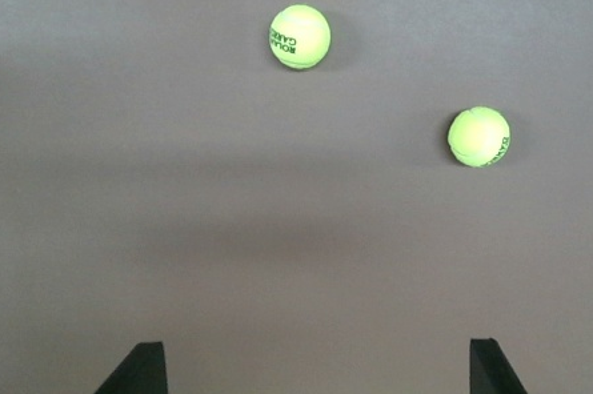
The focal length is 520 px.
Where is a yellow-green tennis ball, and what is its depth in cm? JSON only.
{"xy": [300, 33], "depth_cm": 54.7}
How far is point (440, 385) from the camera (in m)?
0.68
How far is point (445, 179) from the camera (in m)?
0.63
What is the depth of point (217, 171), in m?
0.64
